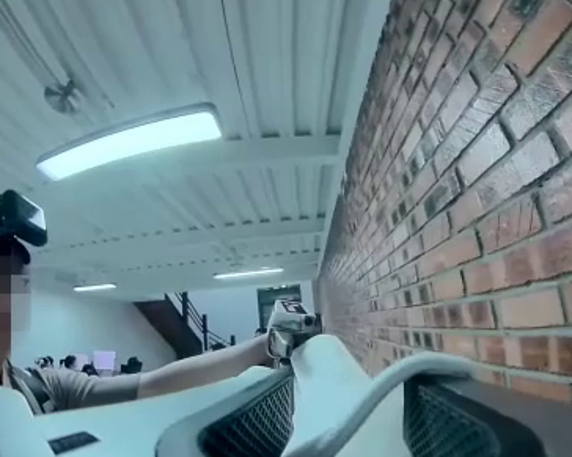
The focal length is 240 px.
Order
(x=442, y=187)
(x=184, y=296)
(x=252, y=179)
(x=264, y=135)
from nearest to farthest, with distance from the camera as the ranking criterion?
(x=442, y=187)
(x=264, y=135)
(x=252, y=179)
(x=184, y=296)

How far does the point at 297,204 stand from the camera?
2748 millimetres

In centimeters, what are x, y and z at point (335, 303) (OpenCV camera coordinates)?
(48.2, 75.9, 226.6)

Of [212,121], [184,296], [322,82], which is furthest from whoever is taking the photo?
[184,296]

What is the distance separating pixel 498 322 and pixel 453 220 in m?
0.20

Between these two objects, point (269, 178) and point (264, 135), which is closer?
point (264, 135)

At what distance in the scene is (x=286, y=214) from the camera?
2950 mm

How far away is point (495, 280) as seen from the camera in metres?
0.26

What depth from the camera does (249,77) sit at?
1273 mm

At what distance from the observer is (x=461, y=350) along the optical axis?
335 mm

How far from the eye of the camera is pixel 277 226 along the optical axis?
124.48 inches

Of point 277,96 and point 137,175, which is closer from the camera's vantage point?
point 277,96

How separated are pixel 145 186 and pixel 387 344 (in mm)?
2375

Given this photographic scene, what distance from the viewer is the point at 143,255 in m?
3.67

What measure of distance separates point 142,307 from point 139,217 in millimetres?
5003

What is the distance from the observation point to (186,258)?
13.449 feet

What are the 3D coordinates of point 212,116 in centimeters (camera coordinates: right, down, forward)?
(-33.3, -49.0, 103.1)

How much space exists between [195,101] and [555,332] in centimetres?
176.9

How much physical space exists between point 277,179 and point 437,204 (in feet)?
6.33

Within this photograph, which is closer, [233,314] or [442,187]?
[442,187]

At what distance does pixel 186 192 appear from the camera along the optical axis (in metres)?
2.36

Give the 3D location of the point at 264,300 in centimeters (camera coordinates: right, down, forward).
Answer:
(-68.1, 215.2, 702.4)

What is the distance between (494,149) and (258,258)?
4305mm
